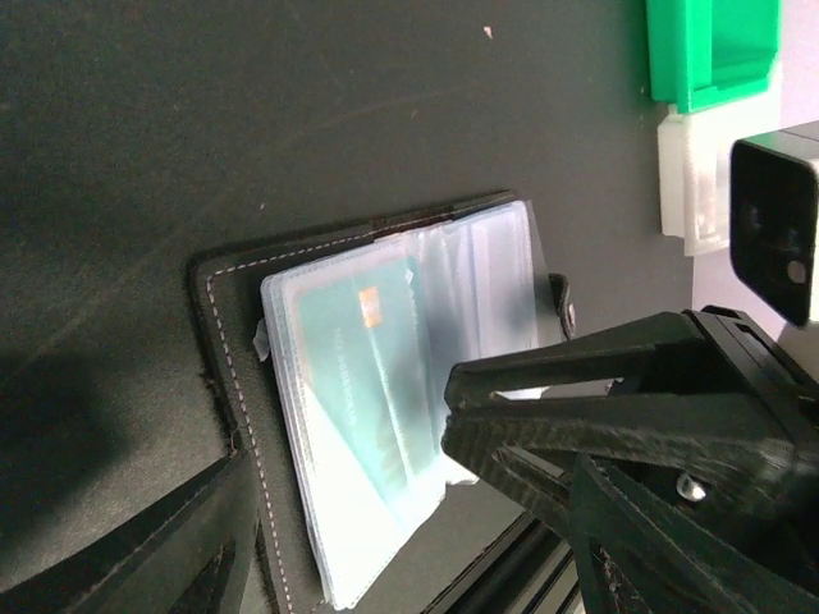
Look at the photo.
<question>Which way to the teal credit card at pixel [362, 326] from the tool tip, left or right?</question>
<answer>left</answer>
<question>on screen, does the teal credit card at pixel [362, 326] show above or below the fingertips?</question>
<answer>above</answer>
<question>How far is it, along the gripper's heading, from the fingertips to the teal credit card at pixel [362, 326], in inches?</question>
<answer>2.0 in</answer>
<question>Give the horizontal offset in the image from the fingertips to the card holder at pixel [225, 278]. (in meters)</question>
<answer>left: 0.044 m</answer>
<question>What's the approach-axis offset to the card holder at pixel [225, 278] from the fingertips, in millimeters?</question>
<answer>35 mm</answer>
